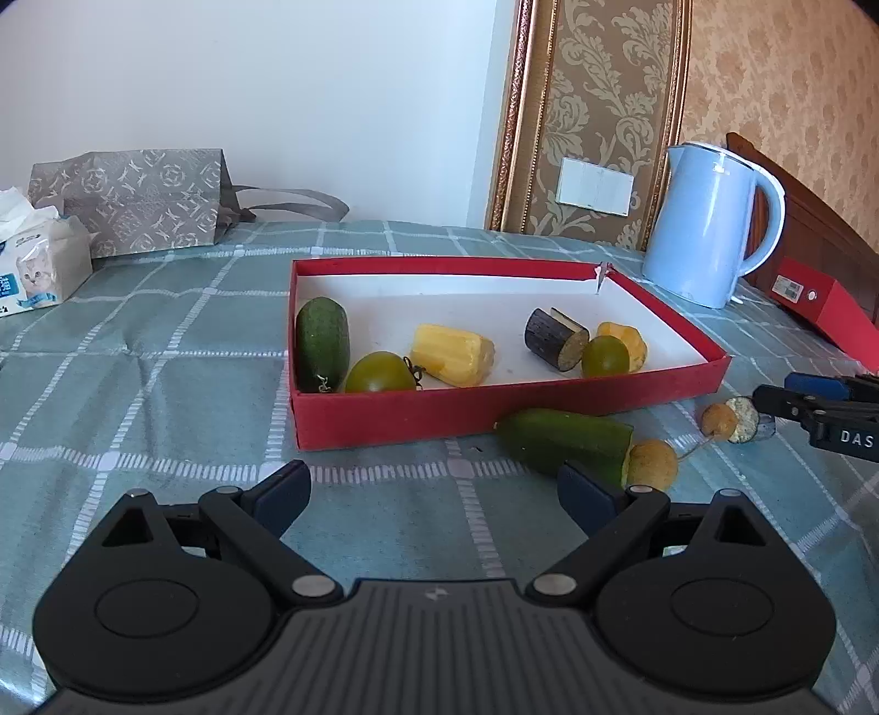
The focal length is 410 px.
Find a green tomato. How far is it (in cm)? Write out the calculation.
Location: (380, 373)
Endpoints: (348, 373), (409, 370)
Apparent size = sqrt((409 - 348)**2 + (373 - 370)**2) = 61 px
Actual size ~ 3.0 cm
Depth = focal length * actual size / apparent size = 410 * 3.0 / 61 = 20.2 cm
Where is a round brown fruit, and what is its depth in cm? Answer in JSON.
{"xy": [651, 465], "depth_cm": 18.0}
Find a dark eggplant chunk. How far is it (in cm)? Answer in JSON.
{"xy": [742, 421], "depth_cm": 22.5}
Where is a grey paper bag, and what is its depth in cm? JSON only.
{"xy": [138, 198], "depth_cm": 36.2}
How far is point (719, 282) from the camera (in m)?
0.488
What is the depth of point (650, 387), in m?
0.237
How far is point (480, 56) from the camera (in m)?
0.617
